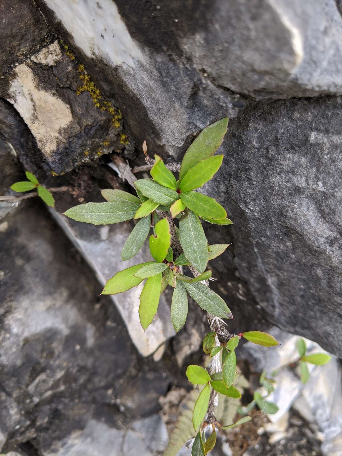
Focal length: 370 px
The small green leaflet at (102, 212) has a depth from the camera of 15.8 cm.
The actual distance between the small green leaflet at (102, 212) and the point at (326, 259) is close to 9.9 cm.
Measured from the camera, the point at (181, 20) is 12.3 cm away.
